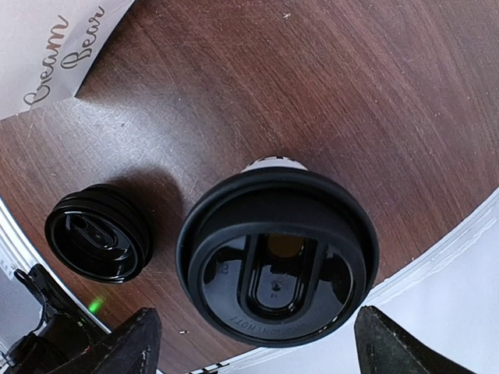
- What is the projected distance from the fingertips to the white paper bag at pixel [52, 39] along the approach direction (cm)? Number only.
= 8.5
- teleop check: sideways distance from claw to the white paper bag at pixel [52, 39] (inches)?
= left by 5.3
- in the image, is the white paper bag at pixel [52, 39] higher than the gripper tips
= yes
